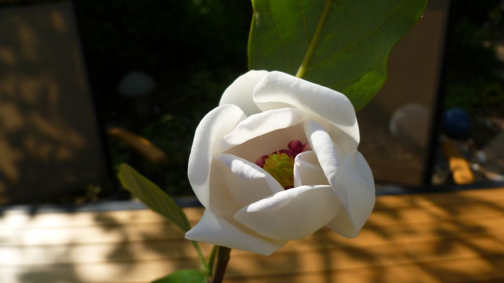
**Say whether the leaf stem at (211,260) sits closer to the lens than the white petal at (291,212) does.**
no

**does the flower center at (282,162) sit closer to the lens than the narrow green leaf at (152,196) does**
yes

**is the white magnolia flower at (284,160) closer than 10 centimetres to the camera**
no

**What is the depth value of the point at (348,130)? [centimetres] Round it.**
26

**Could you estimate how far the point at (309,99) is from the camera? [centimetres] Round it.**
26

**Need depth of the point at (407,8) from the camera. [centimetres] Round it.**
28

